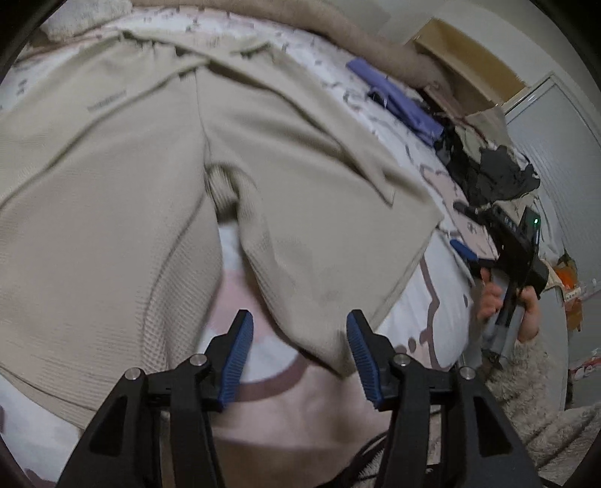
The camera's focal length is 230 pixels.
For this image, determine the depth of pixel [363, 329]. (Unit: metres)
Approximately 0.097 metres

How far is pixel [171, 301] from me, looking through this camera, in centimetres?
Approximately 9.6 centimetres

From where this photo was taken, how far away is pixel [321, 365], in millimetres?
Approximately 133 millimetres

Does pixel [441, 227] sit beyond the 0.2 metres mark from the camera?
Yes

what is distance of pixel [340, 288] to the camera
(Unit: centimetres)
Approximately 16.5 centimetres

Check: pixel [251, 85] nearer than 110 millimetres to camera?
No

